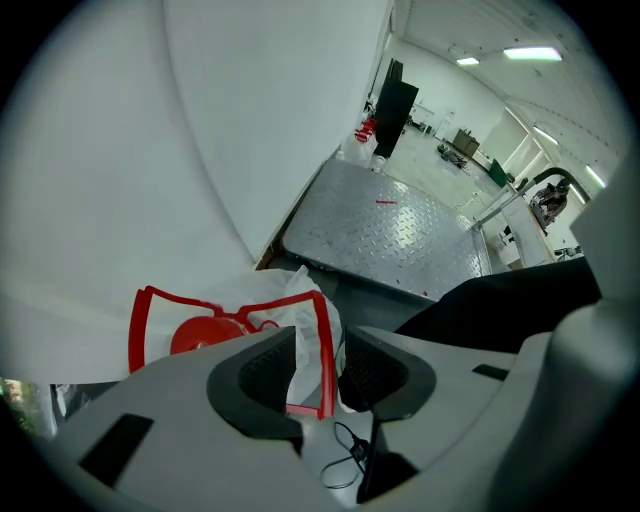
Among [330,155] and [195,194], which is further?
[330,155]

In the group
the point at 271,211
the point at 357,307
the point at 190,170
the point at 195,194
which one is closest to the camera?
the point at 190,170

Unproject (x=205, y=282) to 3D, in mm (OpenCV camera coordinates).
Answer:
(-260, 63, 295)

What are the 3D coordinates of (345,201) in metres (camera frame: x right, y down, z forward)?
(0.113, -0.234, 0.630)

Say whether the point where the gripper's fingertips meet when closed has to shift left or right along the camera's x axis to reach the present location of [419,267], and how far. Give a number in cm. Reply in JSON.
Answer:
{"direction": "right", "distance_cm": 38.7}

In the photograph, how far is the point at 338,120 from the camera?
70.6cm

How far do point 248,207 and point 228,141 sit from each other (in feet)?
0.55

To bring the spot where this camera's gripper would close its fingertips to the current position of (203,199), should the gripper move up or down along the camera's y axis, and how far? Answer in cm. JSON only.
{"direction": "up", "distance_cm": 15.2}

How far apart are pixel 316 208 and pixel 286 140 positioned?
0.916 feet

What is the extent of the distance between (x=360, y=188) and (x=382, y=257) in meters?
0.37

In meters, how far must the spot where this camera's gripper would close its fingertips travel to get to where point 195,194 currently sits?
0.28

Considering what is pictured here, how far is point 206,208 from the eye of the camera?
0.23 meters

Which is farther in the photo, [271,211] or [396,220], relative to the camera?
[396,220]

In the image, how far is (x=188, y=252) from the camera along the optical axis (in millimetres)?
227

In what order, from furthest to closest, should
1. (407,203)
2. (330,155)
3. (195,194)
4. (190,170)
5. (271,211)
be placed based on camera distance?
1. (330,155)
2. (407,203)
3. (271,211)
4. (195,194)
5. (190,170)

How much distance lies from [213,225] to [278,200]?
0.26 metres

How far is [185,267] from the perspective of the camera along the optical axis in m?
0.23

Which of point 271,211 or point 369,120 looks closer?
point 271,211

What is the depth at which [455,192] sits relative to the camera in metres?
1.85

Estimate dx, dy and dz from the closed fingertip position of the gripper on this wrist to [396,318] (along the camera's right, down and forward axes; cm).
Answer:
(33.7, 23.2, 49.5)

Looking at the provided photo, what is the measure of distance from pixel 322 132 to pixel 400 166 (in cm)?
186.7

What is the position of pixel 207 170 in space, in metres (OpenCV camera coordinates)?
(-0.187, -0.142, 0.199)

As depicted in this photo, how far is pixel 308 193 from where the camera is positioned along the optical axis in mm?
624

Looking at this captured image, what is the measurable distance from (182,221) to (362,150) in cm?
129.8

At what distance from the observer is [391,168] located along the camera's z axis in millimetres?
1763

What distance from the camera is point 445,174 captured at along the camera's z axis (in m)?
2.12

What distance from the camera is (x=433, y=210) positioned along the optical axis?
70.1cm
